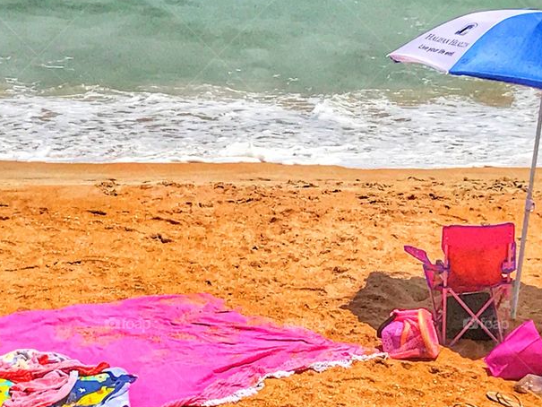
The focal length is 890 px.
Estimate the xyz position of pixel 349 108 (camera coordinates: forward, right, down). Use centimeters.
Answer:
(1126, 100, -120)

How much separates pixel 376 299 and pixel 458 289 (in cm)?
72

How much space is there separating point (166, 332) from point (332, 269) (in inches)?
62.5

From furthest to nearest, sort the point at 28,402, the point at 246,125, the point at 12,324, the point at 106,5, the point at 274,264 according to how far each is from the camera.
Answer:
the point at 106,5
the point at 246,125
the point at 274,264
the point at 12,324
the point at 28,402

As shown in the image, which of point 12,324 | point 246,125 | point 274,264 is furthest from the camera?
point 246,125

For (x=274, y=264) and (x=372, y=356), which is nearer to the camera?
(x=372, y=356)

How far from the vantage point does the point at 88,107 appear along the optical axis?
11.1 meters

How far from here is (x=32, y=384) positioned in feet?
16.6

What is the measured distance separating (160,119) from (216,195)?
2.91 m

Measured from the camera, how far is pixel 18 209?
7758 mm

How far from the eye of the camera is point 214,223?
757cm

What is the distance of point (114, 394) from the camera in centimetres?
507

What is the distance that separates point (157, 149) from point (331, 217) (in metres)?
2.87

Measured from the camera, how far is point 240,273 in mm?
6794

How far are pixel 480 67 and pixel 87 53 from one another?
8.91 m

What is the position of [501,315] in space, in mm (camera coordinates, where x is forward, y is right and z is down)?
(6116, 1594, 772)

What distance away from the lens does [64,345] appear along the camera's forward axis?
18.4ft

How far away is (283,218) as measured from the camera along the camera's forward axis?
25.2 feet

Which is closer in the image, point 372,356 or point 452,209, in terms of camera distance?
point 372,356

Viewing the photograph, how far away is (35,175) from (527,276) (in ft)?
16.2

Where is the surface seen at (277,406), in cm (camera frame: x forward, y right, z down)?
(504, 4, 115)

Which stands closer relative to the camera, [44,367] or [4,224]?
[44,367]

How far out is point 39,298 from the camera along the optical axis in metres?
6.32
